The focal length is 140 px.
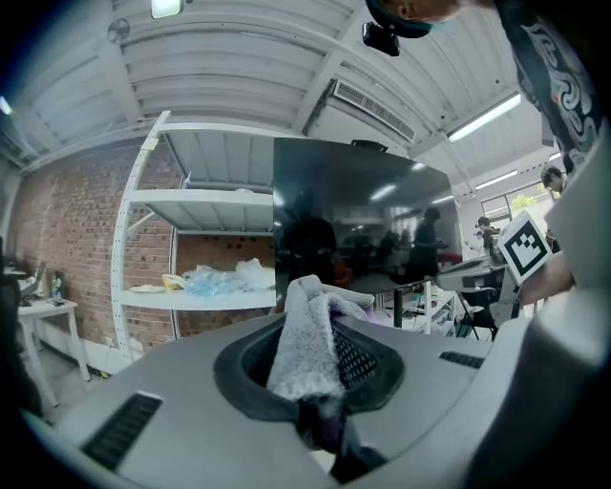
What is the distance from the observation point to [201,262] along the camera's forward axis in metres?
0.94

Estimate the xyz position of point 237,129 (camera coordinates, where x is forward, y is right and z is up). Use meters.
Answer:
(0.585, -0.344, 0.585)

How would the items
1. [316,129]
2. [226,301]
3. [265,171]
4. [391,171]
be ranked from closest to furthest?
[226,301] < [391,171] < [265,171] < [316,129]

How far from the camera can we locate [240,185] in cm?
112.0

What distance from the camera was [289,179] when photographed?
20.76 inches

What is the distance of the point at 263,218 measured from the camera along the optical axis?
0.78 meters

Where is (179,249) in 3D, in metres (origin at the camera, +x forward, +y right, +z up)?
(0.872, -0.929, -0.046)

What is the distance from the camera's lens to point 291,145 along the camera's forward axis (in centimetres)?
54.3

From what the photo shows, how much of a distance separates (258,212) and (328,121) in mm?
1399

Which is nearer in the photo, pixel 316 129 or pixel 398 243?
pixel 398 243

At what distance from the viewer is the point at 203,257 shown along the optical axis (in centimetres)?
95.1

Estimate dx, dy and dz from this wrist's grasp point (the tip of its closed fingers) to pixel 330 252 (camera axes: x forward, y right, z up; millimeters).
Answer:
(423, 90, 19)

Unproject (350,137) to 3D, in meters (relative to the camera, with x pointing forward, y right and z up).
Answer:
(1.474, 0.561, 1.294)

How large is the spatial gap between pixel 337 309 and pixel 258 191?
127.1 cm

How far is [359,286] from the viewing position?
54.3 centimetres

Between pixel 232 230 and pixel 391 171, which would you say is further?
pixel 232 230

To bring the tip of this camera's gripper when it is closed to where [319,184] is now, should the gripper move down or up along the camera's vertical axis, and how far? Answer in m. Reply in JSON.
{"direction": "up", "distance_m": 0.287}

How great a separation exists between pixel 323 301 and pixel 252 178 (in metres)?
1.20

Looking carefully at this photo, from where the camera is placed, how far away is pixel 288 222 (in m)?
0.51

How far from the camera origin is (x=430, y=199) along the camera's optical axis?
672 millimetres

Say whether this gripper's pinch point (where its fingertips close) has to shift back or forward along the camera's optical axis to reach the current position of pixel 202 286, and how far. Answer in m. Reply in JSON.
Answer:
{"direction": "forward", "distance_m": 0.328}

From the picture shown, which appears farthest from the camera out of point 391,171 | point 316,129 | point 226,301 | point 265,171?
point 316,129

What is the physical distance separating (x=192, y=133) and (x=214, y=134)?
0.409 feet

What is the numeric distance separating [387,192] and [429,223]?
33.3 centimetres

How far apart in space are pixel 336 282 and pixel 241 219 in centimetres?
61.2

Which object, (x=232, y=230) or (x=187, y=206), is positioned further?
(x=232, y=230)

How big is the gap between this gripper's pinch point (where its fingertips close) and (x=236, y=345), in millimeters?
66
